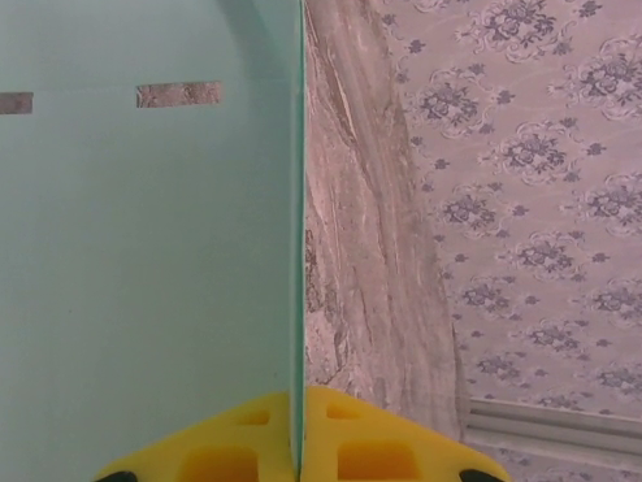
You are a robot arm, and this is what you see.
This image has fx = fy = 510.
3D dist the spot at [203, 228] to the spot at [355, 29] (centimetres) ... 27.9
the spot at [586, 464] depth value (centimetres) ... 62.2
the spot at [42, 339] distance from lens (centimetres) ... 12.5
camera distance difference the spot at [563, 29] vs the spot at [81, 422] (centimetres) ... 26.6
depth reading for the spot at [203, 228] (centimetres) ... 13.0
depth difference (the spot at [550, 155] farther than the spot at [355, 29]) (centimetres) ... 9.4
